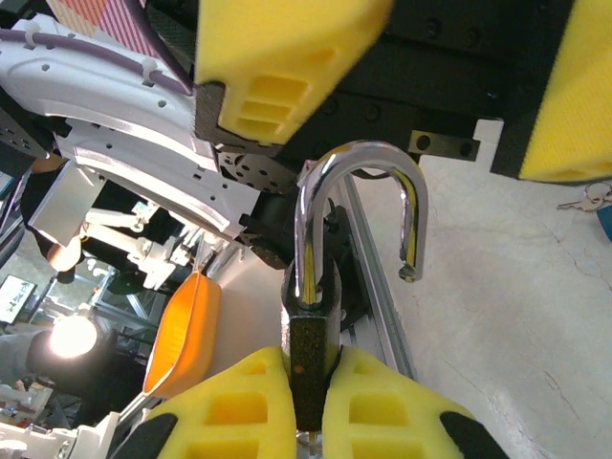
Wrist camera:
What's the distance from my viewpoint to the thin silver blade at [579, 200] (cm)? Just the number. 27.8
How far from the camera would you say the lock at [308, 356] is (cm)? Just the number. 7.7
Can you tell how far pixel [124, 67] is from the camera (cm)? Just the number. 27.3
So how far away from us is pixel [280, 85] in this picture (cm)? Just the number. 6.6
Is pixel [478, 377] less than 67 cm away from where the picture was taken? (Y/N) Y
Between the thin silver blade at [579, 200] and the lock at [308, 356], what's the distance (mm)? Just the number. 292
